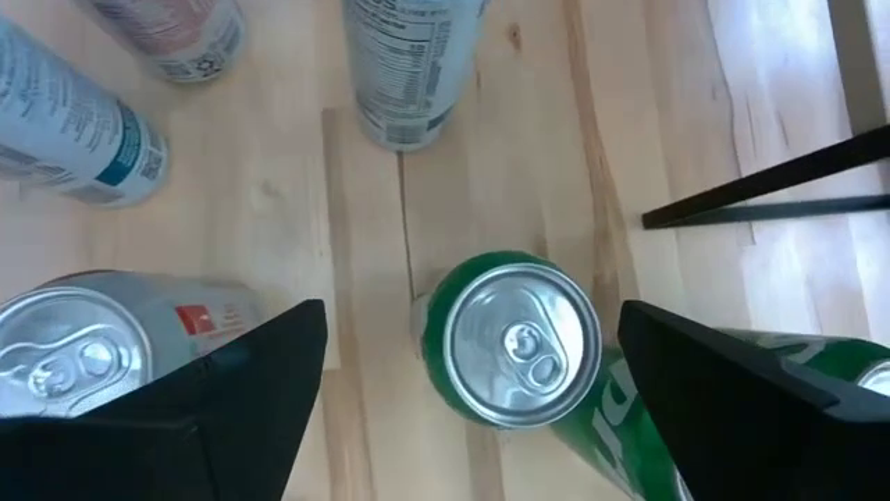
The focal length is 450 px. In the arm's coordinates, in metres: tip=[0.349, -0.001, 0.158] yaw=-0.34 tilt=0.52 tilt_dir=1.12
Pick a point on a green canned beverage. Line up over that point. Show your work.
Green canned beverage: pixel (505, 322)
Spot straight below the gripper: (466, 321)
Gap right in the image ≈ 0.014 m
Gap up in the image ≈ 0.000 m
Image right, in the arm's axes = (cos(yaw), sin(yaw)) = (cos(-0.34), sin(-0.34)) = (0.943, -0.333)
Image up, in the arm's axes = (-sin(yaw), cos(yaw)) = (0.333, 0.943)
Move = gap right × image right + gap up × image up = 0.014 × (0.943, -0.333) + 0.000 × (0.333, 0.943) = (0.013, -0.005) m
New position = tip + move = (0.349, -0.001) + (0.013, -0.005) = (0.362, -0.006) m
Length of the move = √(0.013² + (-0.005)²) = 0.014 m
Lined up before the move (within 0.02 m)? 0.014 < 0.02, so yes
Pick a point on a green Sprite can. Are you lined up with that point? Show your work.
Green Sprite can: pixel (609, 432)
Spot straight below the gripper: (466, 321)
Gap right in the image ≈ 0.065 m
Gap up in the image ≈ -0.045 m
Image right, in the arm's axes = (cos(yaw), sin(yaw)) = (cos(-0.34), sin(-0.34)) = (0.943, -0.333)
Image up, in the arm's axes = (-sin(yaw), cos(yaw)) = (0.333, 0.943)
Move = gap right × image right + gap up × image up = 0.065 × (0.943, -0.333) + (-0.045) × (0.333, 0.943) = (0.046, -0.064) m
New position = tip + move = (0.349, -0.001) + (0.046, -0.064) = (0.395, -0.065) m
Length of the move = √(0.046² + (-0.064)²) = 0.079 m
Lined up (within 0.02 m)? 0.079 ≥ 0.02, so no
